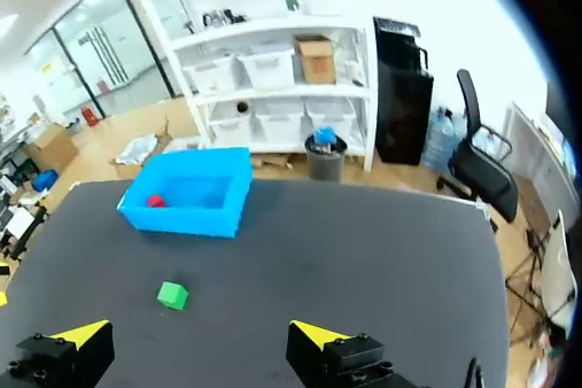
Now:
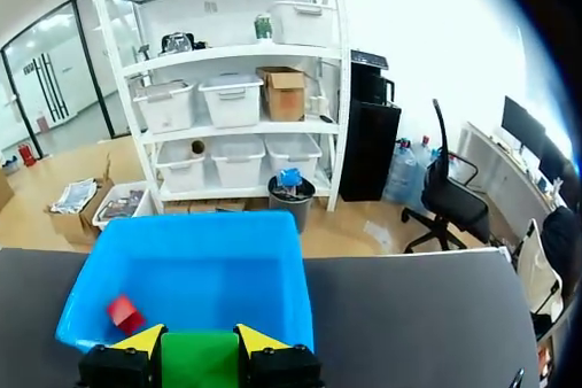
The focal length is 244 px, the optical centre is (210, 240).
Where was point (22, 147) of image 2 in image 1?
[84, 109]
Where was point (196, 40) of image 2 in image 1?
[235, 14]
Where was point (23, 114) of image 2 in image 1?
[82, 80]
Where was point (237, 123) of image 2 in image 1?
[274, 86]
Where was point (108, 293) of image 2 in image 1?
[150, 197]
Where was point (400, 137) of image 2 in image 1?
[439, 106]
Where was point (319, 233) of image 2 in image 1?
hidden
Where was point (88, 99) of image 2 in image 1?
[146, 63]
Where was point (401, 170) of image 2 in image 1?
[438, 138]
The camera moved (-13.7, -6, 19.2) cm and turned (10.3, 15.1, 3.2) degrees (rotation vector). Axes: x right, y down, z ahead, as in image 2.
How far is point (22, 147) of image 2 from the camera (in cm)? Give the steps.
Match in image 1: (84, 109)
Lens distortion: too large to triangulate
Depth ~ 284.7 cm
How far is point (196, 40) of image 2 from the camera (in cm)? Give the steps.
Match in image 1: (235, 14)
Lens distortion: too large to triangulate
Depth ~ 108.4 cm
